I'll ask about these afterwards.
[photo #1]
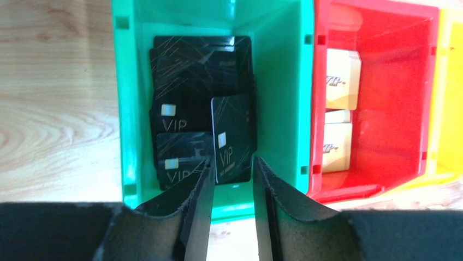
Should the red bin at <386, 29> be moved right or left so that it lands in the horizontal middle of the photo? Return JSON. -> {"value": "left"}
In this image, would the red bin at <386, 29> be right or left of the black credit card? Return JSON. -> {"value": "right"}
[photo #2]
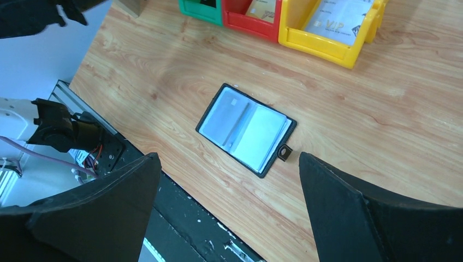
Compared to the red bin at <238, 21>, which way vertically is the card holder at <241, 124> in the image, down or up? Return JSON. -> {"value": "down"}
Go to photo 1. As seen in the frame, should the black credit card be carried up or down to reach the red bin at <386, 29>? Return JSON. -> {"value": "up"}
